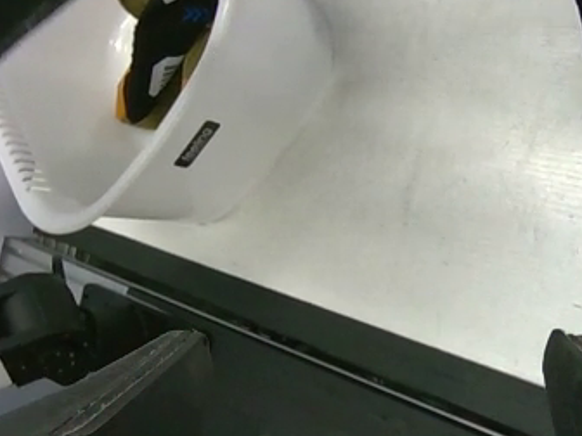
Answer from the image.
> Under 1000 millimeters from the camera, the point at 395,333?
Yes.
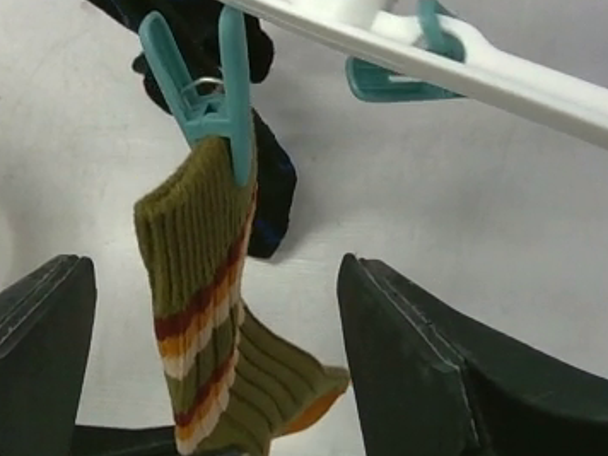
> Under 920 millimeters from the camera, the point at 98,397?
Yes.
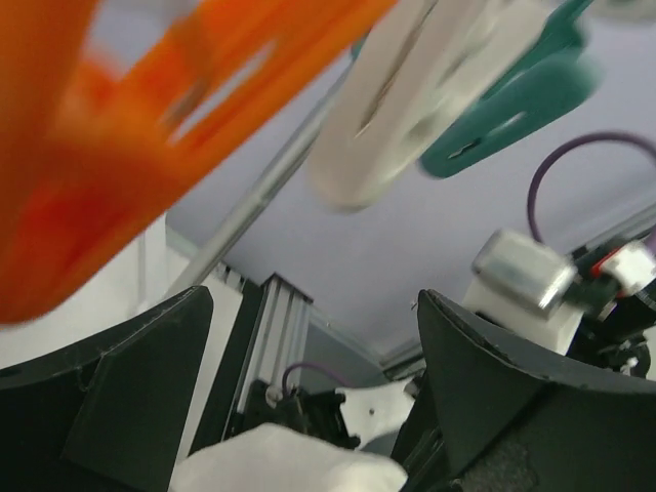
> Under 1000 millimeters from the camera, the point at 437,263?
Yes.
